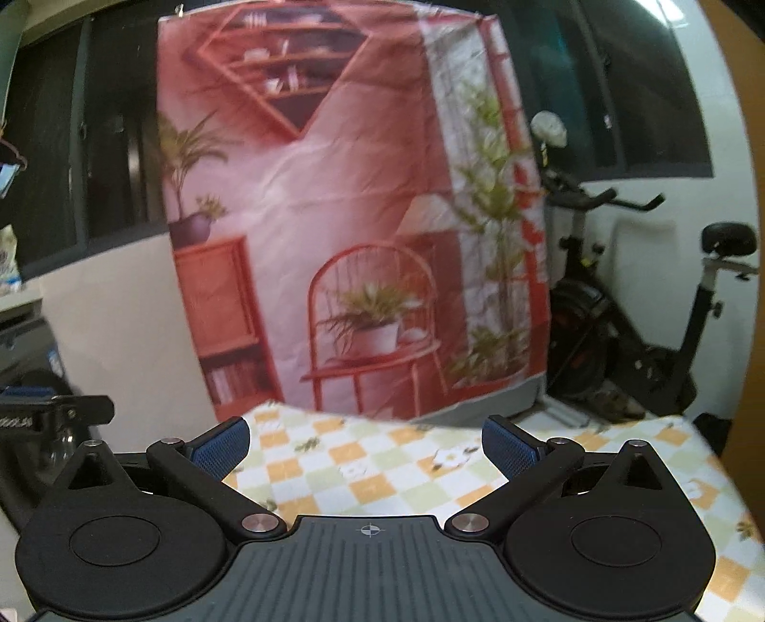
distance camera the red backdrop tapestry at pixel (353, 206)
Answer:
Depth: 968 mm.
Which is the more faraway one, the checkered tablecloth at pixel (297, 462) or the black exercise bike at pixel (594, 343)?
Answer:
The black exercise bike is deeper.
